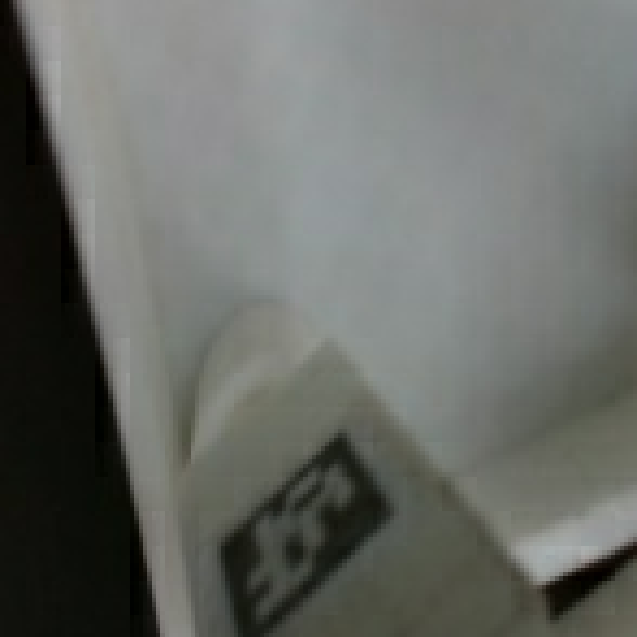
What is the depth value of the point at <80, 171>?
About 122 mm.

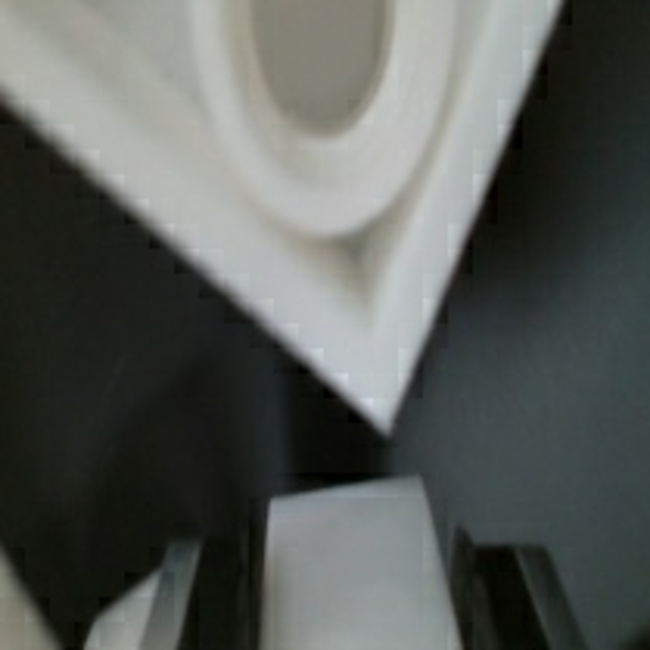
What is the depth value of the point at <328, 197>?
About 87 mm.

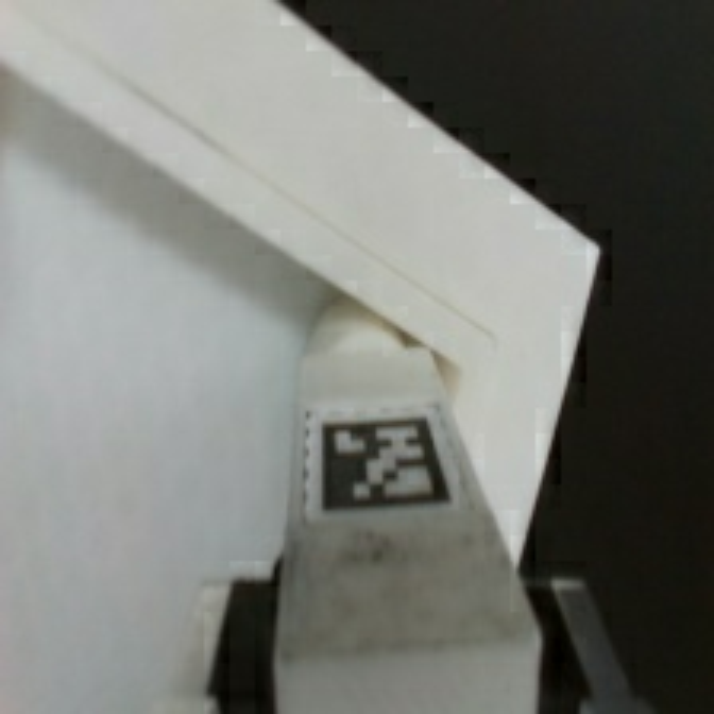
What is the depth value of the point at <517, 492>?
About 130 mm.

